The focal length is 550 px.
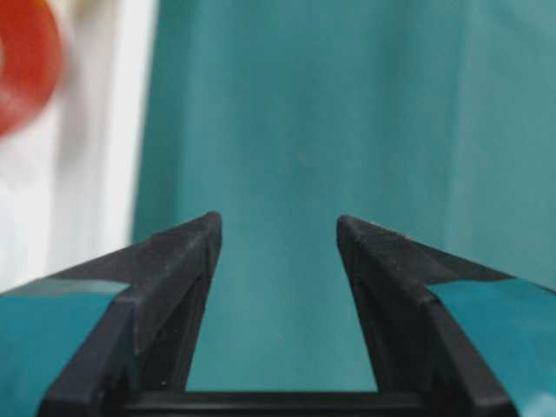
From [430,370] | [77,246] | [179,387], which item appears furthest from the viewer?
[77,246]

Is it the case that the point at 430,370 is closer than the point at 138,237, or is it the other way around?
the point at 430,370

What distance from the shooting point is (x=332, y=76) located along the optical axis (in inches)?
9.48

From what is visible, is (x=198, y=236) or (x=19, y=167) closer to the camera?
(x=198, y=236)

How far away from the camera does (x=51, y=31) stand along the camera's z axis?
206 millimetres

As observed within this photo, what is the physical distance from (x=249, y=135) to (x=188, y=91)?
3.2 centimetres

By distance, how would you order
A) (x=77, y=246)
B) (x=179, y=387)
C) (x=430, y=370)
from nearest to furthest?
1. (x=430, y=370)
2. (x=179, y=387)
3. (x=77, y=246)

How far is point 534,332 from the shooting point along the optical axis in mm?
89

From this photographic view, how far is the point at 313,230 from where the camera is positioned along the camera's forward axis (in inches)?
9.37

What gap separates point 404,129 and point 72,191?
0.145 meters

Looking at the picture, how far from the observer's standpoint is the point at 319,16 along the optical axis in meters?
0.241

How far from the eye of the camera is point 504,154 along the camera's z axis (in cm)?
24.4

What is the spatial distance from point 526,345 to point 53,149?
7.87 inches

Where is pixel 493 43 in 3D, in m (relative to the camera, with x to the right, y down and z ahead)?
(0.100, -0.072, 0.245)

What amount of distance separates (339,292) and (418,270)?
0.130 meters

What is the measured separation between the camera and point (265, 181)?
0.779 feet

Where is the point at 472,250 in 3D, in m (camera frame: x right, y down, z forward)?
(0.089, 0.020, 0.241)

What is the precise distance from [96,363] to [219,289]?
16.2 centimetres

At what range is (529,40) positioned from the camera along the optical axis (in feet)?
0.808

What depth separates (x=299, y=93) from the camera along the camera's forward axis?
0.787ft

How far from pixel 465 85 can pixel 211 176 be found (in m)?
0.119

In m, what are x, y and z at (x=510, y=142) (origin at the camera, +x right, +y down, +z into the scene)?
(0.107, -0.028, 0.244)

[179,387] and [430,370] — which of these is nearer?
[430,370]
